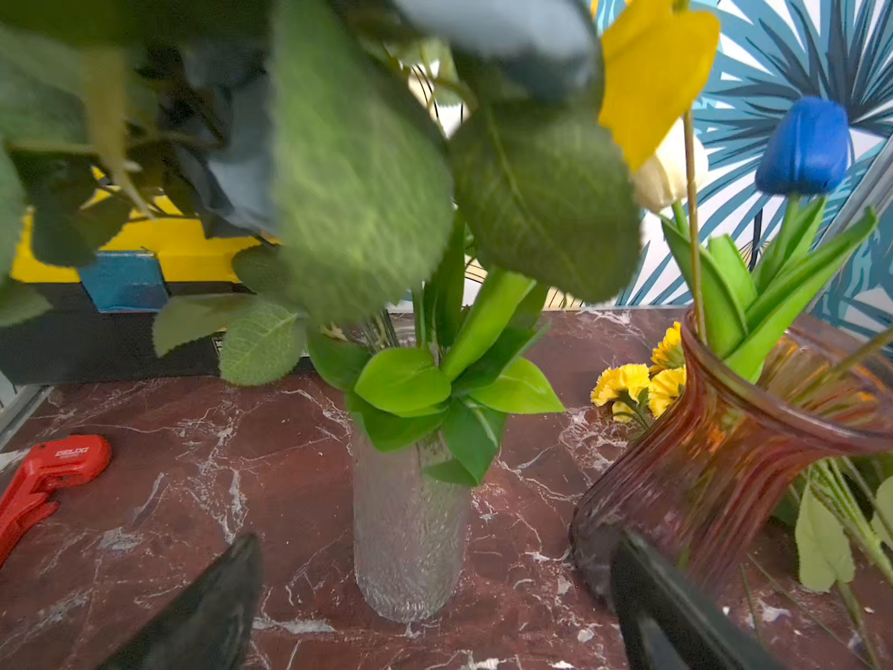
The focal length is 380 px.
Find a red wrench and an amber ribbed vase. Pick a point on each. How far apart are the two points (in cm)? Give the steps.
Red wrench: at (66, 462), depth ≈ 32.1 cm
Amber ribbed vase: at (695, 484), depth ≈ 21.6 cm
Gap in the image plane ≈ 46.7 cm
Depth gap = 32.1 - 21.6 = 10.5 cm
Total distance = √(gap in the image plane² + depth gap²) = √(46.7² + 10.5²) = 47.9 cm
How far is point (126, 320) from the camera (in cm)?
36.6
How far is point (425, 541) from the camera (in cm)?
22.2
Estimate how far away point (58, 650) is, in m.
0.245
